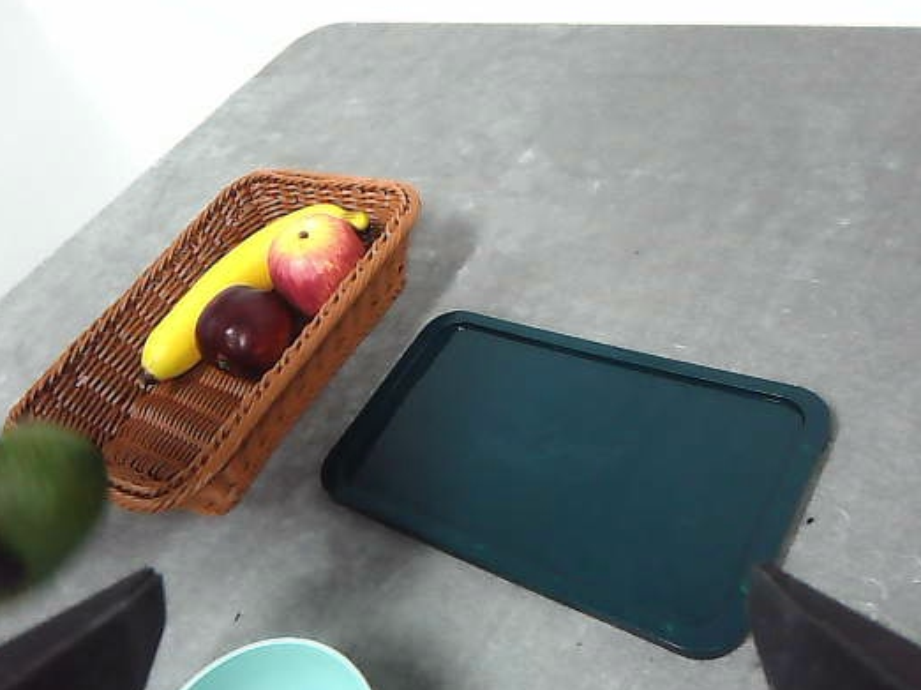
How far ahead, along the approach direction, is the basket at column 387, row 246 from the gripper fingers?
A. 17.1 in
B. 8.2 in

A.

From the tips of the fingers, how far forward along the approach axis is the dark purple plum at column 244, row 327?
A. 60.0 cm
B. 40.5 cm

B.

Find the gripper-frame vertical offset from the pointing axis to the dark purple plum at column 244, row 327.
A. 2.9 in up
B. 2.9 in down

B.

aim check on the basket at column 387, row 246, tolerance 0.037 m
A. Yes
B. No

B.

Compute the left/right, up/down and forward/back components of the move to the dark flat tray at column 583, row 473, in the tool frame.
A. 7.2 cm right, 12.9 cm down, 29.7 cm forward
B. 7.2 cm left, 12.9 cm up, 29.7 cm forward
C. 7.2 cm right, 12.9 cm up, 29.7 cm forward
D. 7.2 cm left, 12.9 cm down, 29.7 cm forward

A.

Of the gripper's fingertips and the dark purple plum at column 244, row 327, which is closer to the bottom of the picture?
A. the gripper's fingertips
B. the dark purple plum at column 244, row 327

A.

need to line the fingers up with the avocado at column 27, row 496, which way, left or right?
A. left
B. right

A.

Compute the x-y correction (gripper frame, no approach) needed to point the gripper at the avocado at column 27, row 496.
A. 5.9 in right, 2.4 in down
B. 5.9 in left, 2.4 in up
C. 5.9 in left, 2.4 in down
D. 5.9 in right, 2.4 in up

C.

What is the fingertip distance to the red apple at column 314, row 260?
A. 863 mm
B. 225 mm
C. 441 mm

C.

